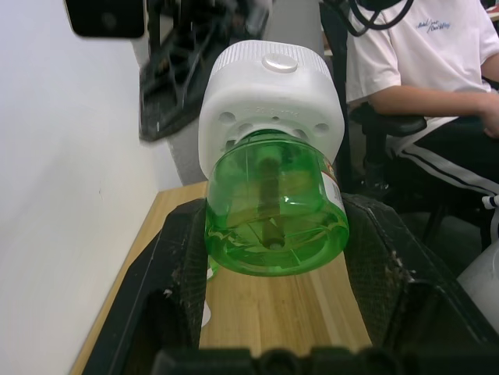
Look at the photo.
For the green bottle near [279, 199], the stationary target, which direction must the white shirt near [437, 48] be moved horizontally in the image?
=> Left.
Would you say the green bottle near [279, 199] is wider than 20 mm? Write 1 for yes and 0 for no.
=> 1
In this photo, which way must the green bottle near [279, 199] travel vertically to reach the white shirt near [437, 48]: up or down?
=> Up.
Quick one: is the white shirt near [437, 48] closer to the lens than the green bottle near [279, 199], or farther?
=> Farther.
